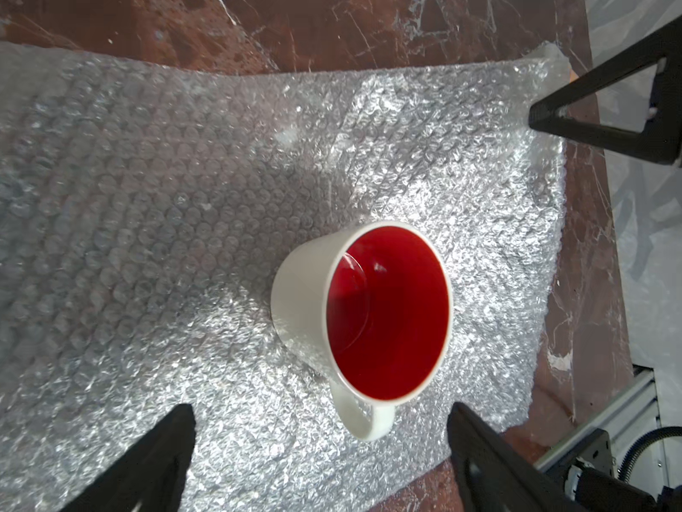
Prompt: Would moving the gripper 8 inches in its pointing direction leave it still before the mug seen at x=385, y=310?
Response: no

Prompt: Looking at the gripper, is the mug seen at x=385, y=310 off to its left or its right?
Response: right

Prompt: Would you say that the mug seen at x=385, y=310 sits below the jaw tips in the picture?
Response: no

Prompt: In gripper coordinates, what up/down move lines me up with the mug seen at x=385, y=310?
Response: down: 1.4 inches

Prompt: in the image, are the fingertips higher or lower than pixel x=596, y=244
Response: lower

